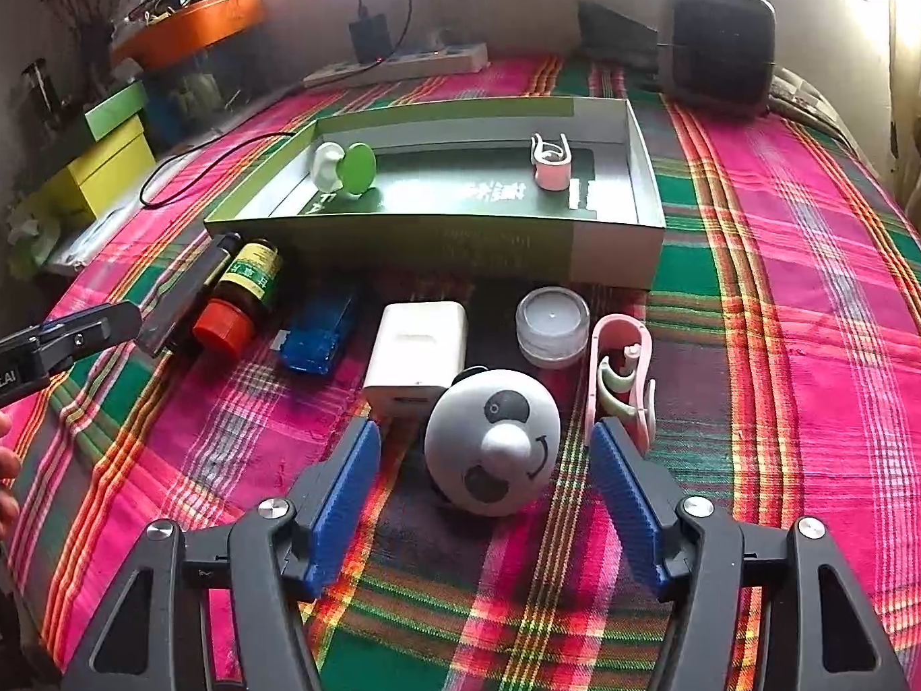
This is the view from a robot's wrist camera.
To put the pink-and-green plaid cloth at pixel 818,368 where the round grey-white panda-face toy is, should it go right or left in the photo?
Left
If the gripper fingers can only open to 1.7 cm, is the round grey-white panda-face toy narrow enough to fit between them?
No
